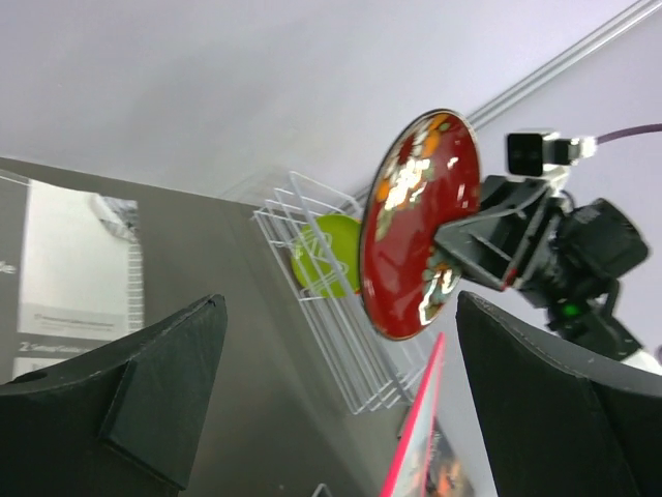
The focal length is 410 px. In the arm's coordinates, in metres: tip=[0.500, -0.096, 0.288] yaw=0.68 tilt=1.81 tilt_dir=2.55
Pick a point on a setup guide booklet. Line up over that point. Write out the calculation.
Setup guide booklet: at (69, 245)
Spot straight below the gripper: below the image
Error right in the image ≈ -0.098 m
Error up in the image ≈ 0.191 m
Image right, in the arm's axes = (cos(yaw), sin(yaw)) = (cos(0.68), sin(0.68)) = (0.778, 0.629)
Image up, in the arm's axes = (-sin(yaw), cos(yaw)) = (-0.629, 0.778)
Move = error right × image right + error up × image up = -0.098 × (0.778, 0.629) + 0.191 × (-0.629, 0.778) = (-0.196, 0.087) m
Goal = tip + move = (0.500, -0.096) + (-0.196, 0.087) = (0.304, -0.009) m
Length of the move = √((-0.196)² + 0.087²) = 0.214 m
Lined up before the move (within 0.02 m)? 0.214 ≥ 0.02, so no
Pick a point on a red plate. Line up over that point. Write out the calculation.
Red plate: at (426, 186)
Spot straight below the gripper: below the image
Error right in the image ≈ 0.046 m
Error up in the image ≈ 0.153 m
Image right, in the arm's axes = (cos(yaw), sin(yaw)) = (cos(0.68), sin(0.68)) = (0.778, 0.629)
Image up, in the arm's axes = (-sin(yaw), cos(yaw)) = (-0.629, 0.778)
Move = error right × image right + error up × image up = 0.046 × (0.778, 0.629) + 0.153 × (-0.629, 0.778) = (-0.060, 0.148) m
Goal = tip + move = (0.500, -0.096) + (-0.060, 0.148) = (0.440, 0.052) m
Length of the move = √((-0.060)² + 0.148²) = 0.160 m
Lined up before the move (within 0.02 m)? 0.160 ≥ 0.02, so no
